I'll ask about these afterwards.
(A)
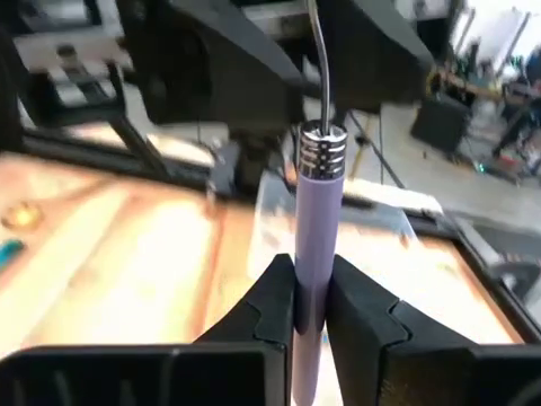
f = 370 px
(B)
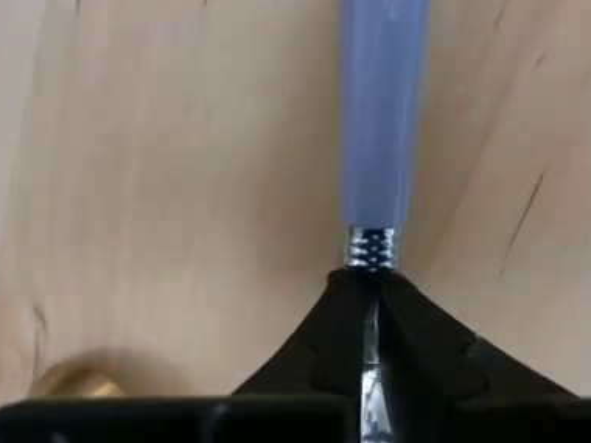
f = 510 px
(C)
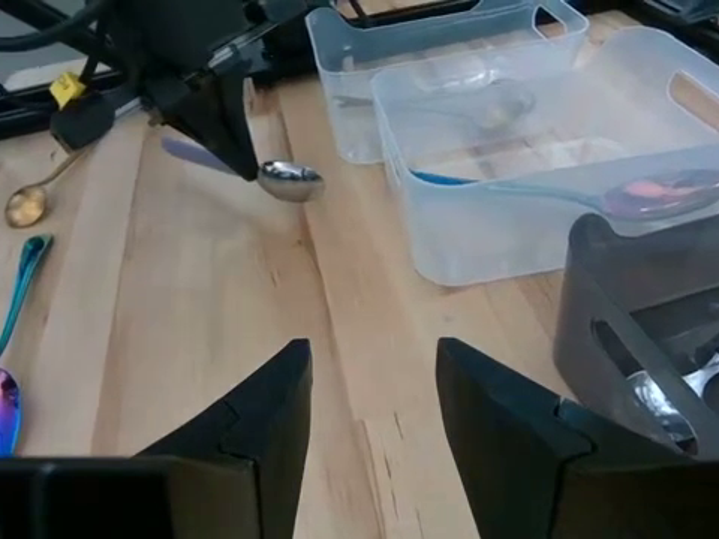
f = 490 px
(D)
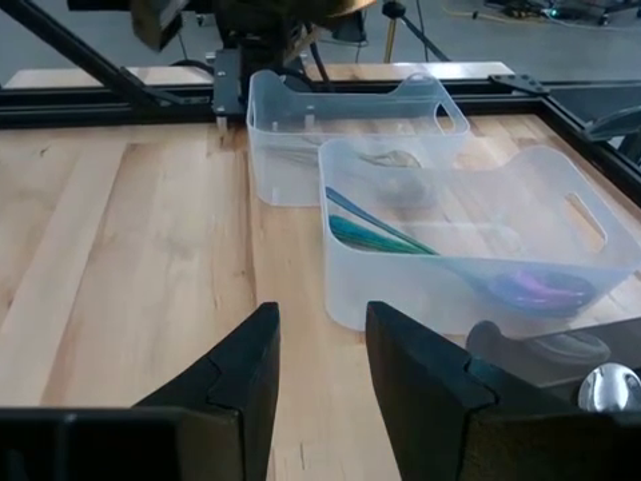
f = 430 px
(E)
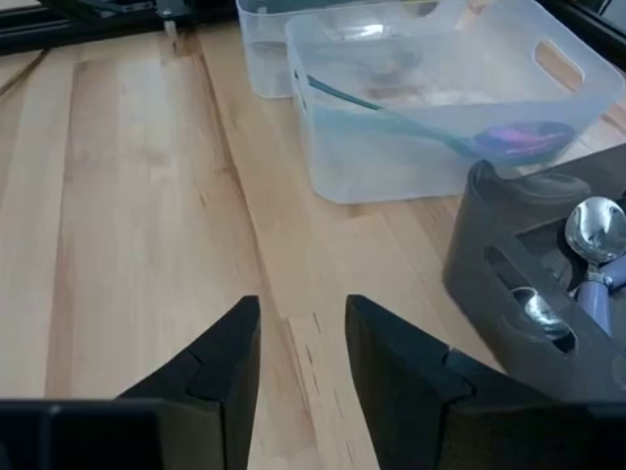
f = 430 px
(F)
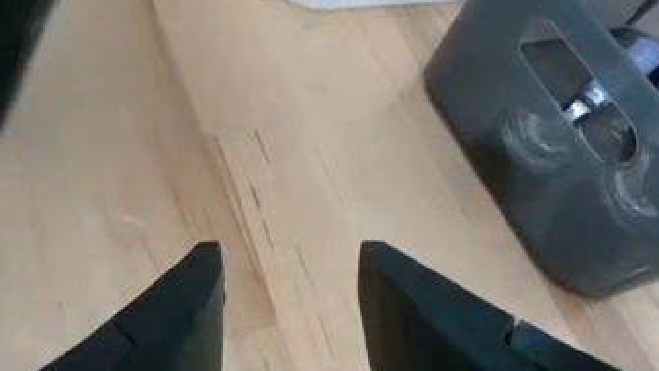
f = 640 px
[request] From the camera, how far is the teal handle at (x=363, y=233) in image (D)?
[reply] 38.3 cm
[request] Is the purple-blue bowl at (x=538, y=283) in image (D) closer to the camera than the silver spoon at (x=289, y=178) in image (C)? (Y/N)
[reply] Y
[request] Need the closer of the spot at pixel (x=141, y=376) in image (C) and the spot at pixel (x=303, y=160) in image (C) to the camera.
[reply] the spot at pixel (x=141, y=376) in image (C)
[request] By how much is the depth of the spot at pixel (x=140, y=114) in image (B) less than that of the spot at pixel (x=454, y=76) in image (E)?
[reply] 32.4 cm
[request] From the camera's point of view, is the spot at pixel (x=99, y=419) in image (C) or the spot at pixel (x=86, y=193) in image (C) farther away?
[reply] the spot at pixel (x=86, y=193) in image (C)
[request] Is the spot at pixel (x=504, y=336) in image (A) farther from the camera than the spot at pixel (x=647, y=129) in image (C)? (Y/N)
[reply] Y
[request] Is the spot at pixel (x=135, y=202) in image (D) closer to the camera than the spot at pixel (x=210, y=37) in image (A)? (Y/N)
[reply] N
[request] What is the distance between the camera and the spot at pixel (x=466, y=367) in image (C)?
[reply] 9.1 cm
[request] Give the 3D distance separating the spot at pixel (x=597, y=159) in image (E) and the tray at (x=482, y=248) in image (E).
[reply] 11.8 cm
